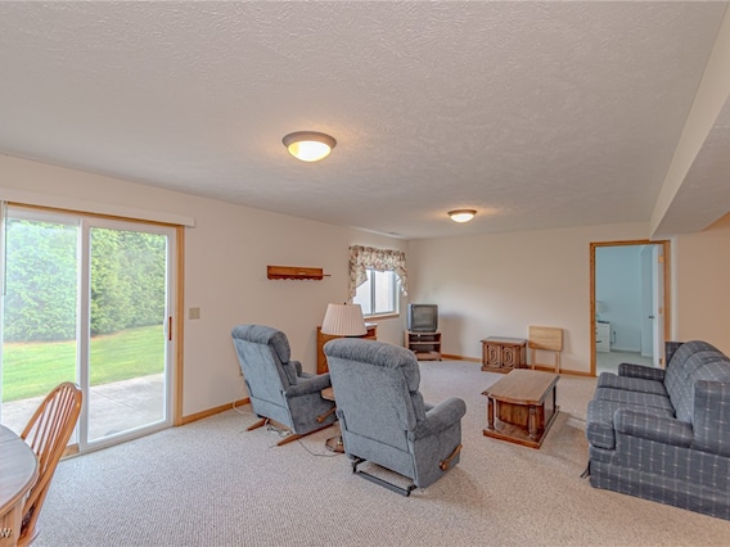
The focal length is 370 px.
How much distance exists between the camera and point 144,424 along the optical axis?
139 inches

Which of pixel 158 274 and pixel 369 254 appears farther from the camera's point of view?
pixel 369 254

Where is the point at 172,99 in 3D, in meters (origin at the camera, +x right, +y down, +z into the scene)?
(-0.98, -0.89, 1.86)

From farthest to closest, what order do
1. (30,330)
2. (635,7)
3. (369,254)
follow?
(369,254) > (30,330) > (635,7)

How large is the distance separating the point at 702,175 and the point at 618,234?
3737mm

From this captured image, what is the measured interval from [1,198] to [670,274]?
23.6 feet

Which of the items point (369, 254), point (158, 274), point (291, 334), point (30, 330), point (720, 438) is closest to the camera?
point (720, 438)

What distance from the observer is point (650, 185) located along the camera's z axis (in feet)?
11.7

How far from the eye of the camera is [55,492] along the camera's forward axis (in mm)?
2484

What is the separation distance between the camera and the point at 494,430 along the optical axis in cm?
363

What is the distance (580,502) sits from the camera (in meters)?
2.52

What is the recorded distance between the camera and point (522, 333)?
654 centimetres

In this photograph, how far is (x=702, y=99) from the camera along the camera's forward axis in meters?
1.80

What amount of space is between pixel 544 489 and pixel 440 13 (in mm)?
2961

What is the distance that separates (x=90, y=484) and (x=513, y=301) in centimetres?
619

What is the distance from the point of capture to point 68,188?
2.97 m

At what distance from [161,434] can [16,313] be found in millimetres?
1610

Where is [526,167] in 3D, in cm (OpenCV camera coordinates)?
(128, -85, 303)

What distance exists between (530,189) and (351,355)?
97.7 inches

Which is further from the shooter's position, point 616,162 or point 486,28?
point 616,162

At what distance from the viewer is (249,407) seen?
427cm

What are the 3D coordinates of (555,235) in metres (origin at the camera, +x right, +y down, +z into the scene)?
(3.13, -0.63, 6.27)

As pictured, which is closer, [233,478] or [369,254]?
[233,478]
